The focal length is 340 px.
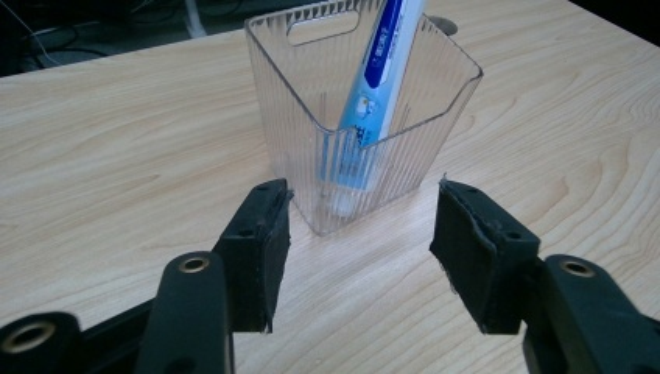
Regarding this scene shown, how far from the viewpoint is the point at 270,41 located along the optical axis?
0.200 meters

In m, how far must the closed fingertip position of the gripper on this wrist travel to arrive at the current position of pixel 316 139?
0.057

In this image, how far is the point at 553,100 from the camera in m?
0.358

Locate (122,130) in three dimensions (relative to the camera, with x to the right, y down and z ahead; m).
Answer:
(-0.175, -0.048, 0.283)

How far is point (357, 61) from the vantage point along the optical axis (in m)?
0.246

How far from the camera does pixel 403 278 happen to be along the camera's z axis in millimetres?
226

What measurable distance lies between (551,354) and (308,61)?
20.7cm

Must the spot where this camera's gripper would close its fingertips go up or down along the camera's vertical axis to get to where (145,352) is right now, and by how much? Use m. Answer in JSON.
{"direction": "down", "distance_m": 0.016}

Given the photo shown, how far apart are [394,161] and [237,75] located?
211 mm

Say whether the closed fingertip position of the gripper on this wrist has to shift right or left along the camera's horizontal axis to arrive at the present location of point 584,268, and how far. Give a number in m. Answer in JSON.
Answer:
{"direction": "right", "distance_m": 0.039}

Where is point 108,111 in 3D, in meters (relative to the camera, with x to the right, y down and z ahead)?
(-0.195, -0.067, 0.294)

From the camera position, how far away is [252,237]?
0.235 ft

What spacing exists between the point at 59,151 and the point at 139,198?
8.4cm

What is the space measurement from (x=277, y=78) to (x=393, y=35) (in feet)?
0.233

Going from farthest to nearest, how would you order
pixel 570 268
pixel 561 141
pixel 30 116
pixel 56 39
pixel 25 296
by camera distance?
1. pixel 56 39
2. pixel 561 141
3. pixel 30 116
4. pixel 25 296
5. pixel 570 268

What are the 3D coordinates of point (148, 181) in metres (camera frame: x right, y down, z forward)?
(-0.137, -0.004, 0.254)

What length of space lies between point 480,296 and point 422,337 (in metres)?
0.145

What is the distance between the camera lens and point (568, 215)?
268 mm

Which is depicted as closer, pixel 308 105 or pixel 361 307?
pixel 361 307

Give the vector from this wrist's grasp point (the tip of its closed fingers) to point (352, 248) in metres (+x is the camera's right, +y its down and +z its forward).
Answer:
(0.006, 0.035, 0.122)

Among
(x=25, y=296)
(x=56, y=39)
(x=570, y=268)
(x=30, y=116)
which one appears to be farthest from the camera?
(x=56, y=39)

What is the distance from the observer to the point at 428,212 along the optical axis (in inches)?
10.19

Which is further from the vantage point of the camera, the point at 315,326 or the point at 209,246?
the point at 209,246

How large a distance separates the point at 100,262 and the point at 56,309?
1.27 inches

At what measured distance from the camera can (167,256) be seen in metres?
0.221

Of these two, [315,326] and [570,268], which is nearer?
[570,268]

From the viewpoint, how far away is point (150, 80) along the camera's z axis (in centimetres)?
32.4
